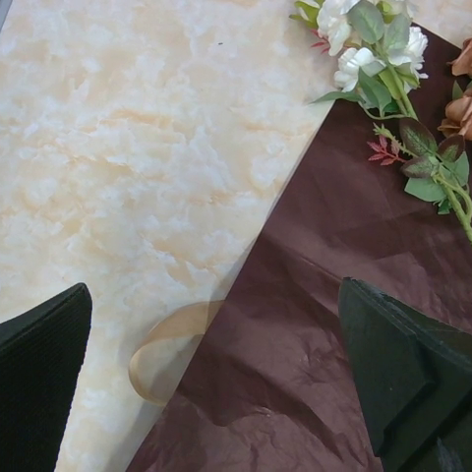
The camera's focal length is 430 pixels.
After a forward step of 140 mm, would the gripper's fingertips sit beyond the tan ribbon @ [166, 344]? Format: JSON

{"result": true}

Please indicate whether the tan ribbon @ [166, 344] is to the right or left of the gripper jaws in the image. Format: JSON

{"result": "left"}

